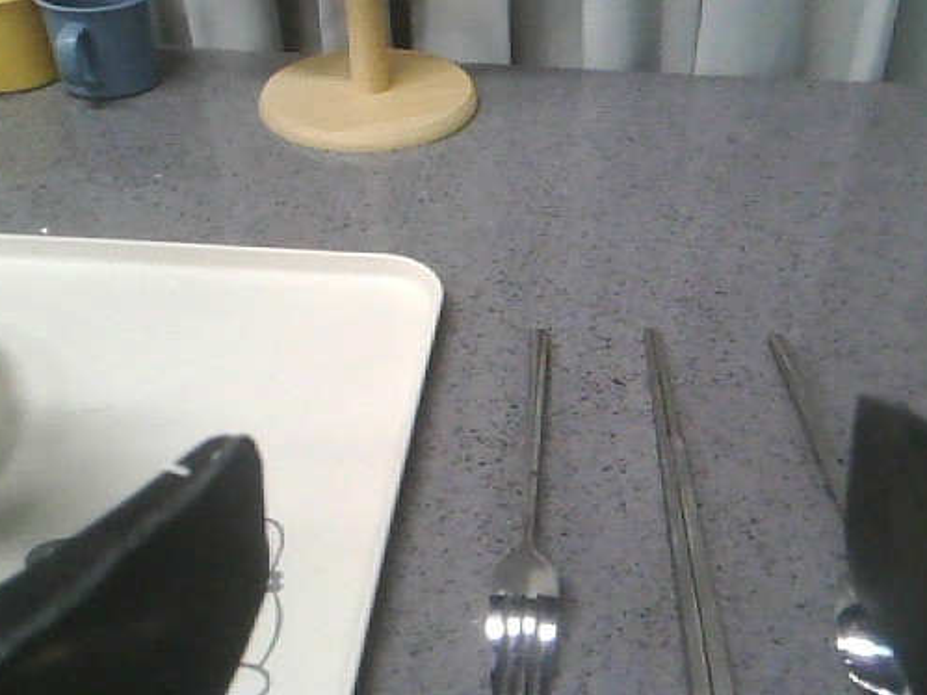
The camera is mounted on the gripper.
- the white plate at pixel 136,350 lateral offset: left: 19.3 cm
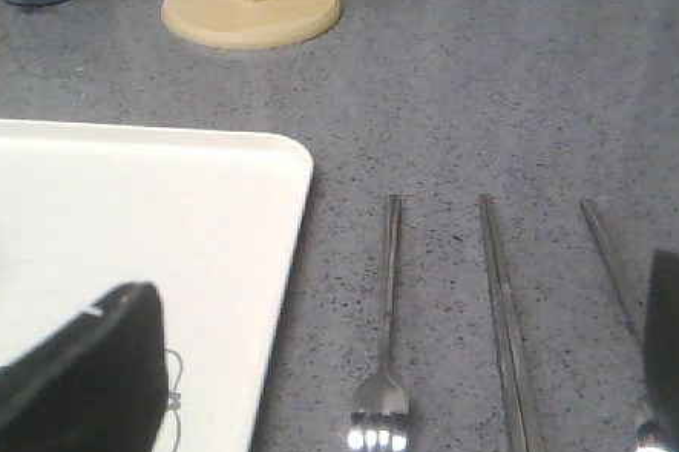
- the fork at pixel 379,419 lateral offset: left: 1.2 cm
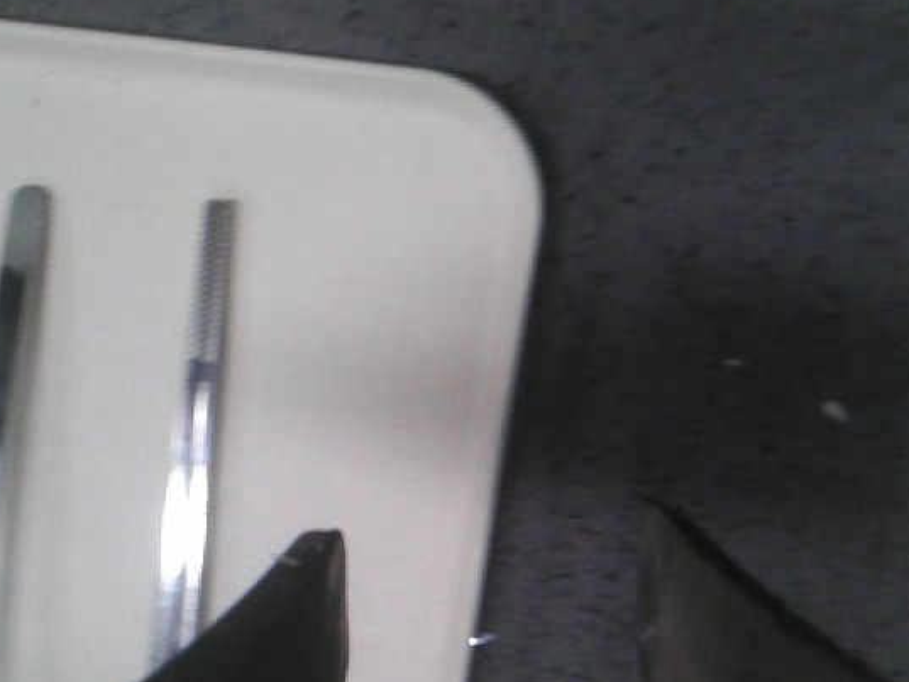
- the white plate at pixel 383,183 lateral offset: left: 2.9 cm
